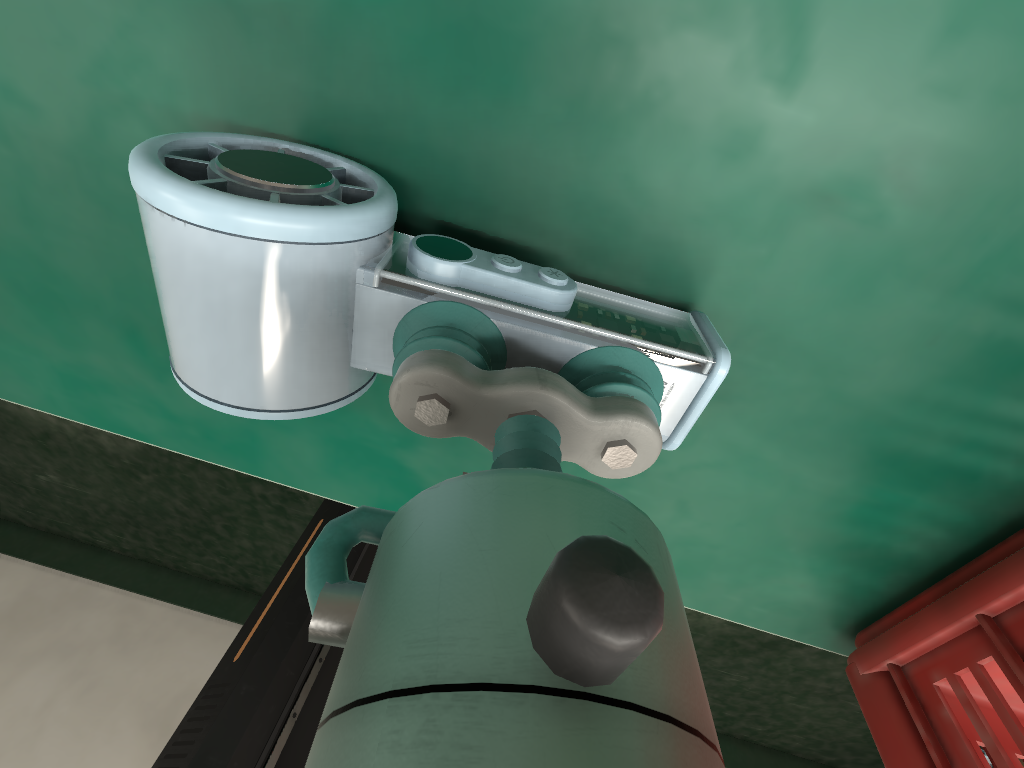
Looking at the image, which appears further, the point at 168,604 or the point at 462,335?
the point at 168,604

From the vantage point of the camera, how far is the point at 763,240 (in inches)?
5.61

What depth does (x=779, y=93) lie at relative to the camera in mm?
122

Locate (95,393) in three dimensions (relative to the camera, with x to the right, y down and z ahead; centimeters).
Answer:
(-21.0, 0.5, 23.1)

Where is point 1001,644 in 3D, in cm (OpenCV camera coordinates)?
(18.8, 10.0, 17.5)

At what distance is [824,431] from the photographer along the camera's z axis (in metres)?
0.18

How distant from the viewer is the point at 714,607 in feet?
0.82

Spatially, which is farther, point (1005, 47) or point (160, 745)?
point (160, 745)

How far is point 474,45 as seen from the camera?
12.6cm

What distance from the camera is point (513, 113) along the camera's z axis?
0.13m

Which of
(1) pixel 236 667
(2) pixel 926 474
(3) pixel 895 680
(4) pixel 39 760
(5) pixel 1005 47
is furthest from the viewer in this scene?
(4) pixel 39 760

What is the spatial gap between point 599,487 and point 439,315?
0.07 metres

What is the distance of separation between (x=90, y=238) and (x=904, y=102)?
0.905 feet

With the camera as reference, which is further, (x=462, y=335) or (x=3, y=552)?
(x=3, y=552)

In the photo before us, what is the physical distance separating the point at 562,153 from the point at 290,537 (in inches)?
70.68

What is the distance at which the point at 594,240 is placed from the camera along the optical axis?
15.0cm

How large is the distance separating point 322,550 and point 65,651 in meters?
2.35

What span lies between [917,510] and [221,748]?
62.6 cm

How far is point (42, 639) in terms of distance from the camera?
1.61 metres

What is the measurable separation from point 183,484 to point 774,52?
1.90 meters

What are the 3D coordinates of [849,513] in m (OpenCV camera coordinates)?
(0.146, 0.056, 0.198)

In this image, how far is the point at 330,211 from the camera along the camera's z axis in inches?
4.15

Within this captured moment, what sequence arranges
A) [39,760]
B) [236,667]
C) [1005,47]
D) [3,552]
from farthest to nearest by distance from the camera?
[3,552], [39,760], [236,667], [1005,47]
